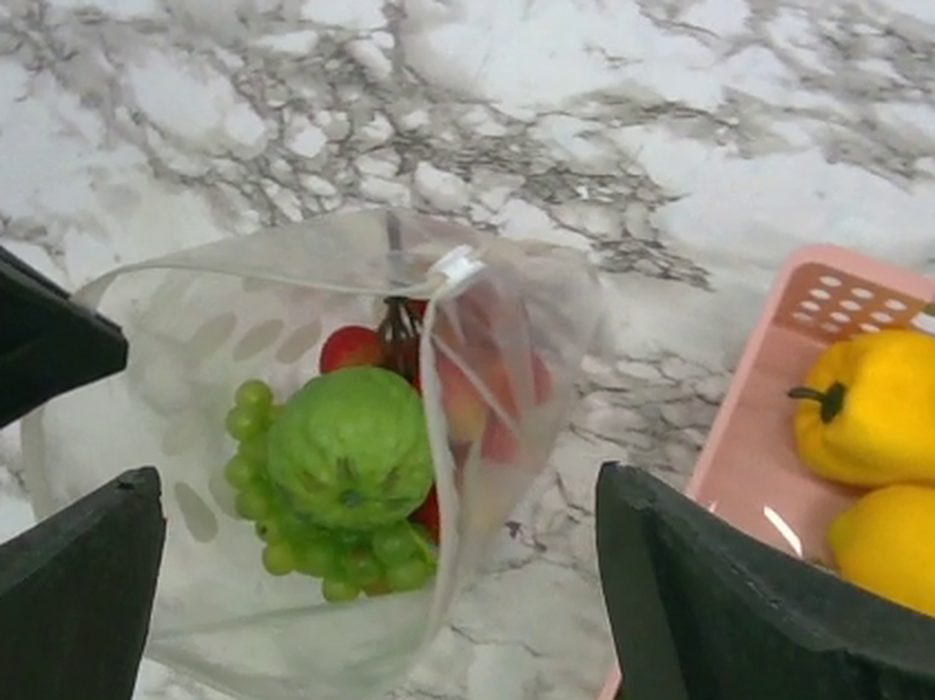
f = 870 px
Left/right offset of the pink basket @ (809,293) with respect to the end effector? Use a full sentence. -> Measured sideways from the fingers, the position of the pink basket @ (809,293) is 7.8 inches right.
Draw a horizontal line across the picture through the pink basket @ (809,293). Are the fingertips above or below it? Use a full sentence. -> In the picture, the fingertips are below the pink basket @ (809,293).
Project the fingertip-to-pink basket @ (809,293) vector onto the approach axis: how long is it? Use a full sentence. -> The fingertips would come level with the pink basket @ (809,293) after a forward move of 8.6 inches.
